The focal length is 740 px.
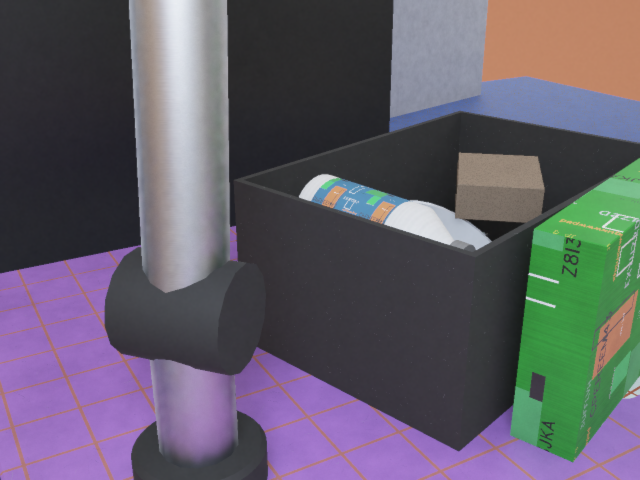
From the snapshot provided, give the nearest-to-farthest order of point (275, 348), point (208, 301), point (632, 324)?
1. point (208, 301)
2. point (632, 324)
3. point (275, 348)

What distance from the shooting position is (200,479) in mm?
513

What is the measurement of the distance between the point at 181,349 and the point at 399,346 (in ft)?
0.66

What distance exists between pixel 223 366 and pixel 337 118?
943 millimetres

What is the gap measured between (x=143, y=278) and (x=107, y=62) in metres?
0.74

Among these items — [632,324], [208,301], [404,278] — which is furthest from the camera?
[632,324]

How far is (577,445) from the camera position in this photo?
22.66 inches

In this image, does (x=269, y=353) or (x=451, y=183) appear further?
(x=451, y=183)

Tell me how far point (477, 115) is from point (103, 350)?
20.58 inches

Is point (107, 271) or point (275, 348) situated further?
point (107, 271)

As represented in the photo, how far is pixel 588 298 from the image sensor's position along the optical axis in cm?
52.8

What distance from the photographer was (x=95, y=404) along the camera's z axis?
2.143 feet

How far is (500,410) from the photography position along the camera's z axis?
2.073 feet

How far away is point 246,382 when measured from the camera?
0.68m

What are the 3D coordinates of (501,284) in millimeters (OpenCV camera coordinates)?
(139, 34, 569)

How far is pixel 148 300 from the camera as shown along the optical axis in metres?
0.47

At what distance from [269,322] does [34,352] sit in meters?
0.24

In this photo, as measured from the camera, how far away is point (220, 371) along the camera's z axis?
0.48 meters

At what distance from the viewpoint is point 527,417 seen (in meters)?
0.59

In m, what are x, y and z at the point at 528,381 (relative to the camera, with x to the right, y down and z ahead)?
(0.164, 0.111, 0.582)

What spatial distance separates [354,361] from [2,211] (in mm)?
714

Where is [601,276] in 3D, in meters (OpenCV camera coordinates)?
(0.196, 0.025, 0.516)
